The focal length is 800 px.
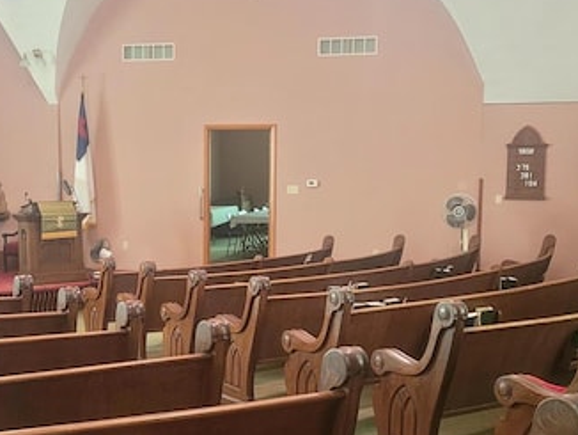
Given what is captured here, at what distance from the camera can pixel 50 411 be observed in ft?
7.71

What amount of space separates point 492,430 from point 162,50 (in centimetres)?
701

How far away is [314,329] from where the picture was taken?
4.65 m

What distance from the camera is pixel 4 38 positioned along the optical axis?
10353 mm

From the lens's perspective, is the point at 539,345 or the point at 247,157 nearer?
the point at 539,345

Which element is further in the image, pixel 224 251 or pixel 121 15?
pixel 224 251

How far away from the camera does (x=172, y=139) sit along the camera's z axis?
989 centimetres

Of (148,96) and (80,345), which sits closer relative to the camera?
(80,345)

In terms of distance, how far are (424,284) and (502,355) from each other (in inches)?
56.3

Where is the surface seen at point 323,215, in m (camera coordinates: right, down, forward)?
(0.40, -0.01, 9.53)

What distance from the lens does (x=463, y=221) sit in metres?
8.54

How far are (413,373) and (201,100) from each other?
6.96 metres

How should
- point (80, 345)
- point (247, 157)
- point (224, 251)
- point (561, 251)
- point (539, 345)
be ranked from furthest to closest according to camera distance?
point (247, 157) > point (224, 251) > point (561, 251) > point (539, 345) > point (80, 345)

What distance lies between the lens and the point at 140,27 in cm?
991

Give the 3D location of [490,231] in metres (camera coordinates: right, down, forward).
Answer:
(2.21, 0.17, 9.04)

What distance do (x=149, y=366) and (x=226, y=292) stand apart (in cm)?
244

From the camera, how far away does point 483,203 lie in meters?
9.05

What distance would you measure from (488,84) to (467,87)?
234 mm

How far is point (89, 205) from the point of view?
997cm

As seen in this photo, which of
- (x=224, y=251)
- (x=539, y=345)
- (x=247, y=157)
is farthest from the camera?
(x=247, y=157)

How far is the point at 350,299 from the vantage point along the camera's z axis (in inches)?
137

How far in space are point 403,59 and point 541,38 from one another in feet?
4.85

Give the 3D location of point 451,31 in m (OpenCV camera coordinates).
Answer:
(1.74, -1.99, 9.03)
